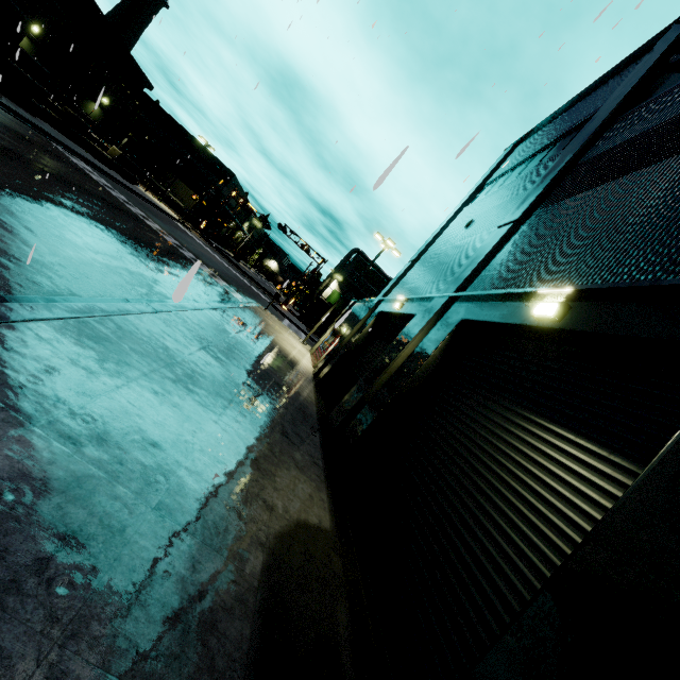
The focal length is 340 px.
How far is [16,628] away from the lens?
5.98ft

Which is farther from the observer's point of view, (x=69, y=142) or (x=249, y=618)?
(x=69, y=142)

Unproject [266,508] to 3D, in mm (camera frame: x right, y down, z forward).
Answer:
(-960, 2190, 4422)

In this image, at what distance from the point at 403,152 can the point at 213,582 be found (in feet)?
11.6

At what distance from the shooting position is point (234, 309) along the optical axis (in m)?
15.9

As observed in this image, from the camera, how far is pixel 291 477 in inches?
224

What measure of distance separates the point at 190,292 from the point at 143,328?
7.56 m

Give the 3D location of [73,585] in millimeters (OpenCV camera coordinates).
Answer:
(-1702, 1573, 2174)

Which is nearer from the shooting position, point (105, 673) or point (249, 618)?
point (105, 673)

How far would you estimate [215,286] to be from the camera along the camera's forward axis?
19.7m

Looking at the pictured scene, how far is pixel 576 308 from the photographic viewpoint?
4.69 metres

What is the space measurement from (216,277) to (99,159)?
17331mm

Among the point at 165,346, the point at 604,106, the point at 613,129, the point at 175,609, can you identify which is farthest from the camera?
the point at 604,106

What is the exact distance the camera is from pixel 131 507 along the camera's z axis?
9.73ft

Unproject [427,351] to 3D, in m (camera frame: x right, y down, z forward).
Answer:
(2.02, 0.26, 7.83)

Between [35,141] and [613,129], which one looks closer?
[613,129]

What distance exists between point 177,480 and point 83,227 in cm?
998

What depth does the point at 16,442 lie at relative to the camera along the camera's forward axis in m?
2.70

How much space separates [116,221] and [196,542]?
15.6 metres

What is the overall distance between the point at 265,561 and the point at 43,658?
2.07 meters

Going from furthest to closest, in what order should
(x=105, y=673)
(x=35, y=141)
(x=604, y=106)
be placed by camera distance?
(x=35, y=141) → (x=604, y=106) → (x=105, y=673)

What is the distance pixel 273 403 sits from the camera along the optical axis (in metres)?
8.37

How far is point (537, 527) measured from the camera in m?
3.40
